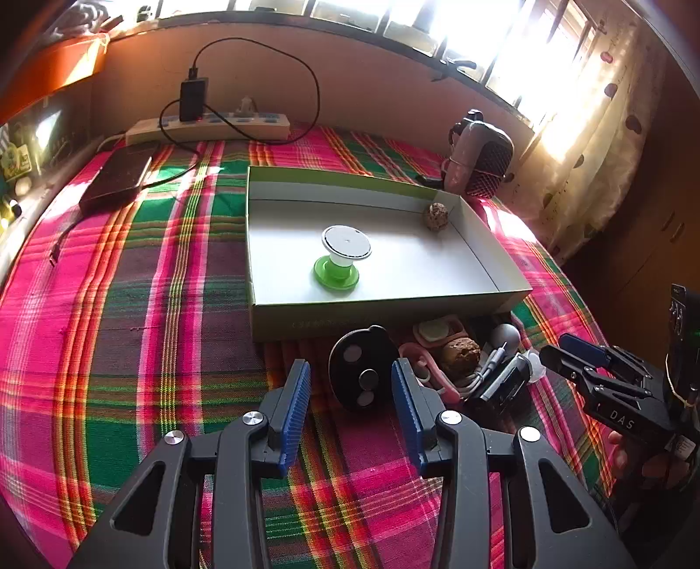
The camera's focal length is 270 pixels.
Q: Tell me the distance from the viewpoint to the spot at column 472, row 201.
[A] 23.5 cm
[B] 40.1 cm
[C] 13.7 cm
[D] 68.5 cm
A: [B] 40.1 cm
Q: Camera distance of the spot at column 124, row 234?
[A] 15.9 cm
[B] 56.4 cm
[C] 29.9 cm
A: [A] 15.9 cm
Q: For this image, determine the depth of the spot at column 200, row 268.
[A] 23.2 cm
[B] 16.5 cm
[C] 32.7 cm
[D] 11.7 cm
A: [B] 16.5 cm
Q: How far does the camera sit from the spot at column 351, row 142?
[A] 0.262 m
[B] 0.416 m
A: [B] 0.416 m
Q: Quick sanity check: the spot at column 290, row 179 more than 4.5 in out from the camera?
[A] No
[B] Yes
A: [B] Yes
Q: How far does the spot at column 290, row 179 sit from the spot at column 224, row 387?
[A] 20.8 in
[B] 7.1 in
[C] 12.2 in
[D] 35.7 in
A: [B] 7.1 in
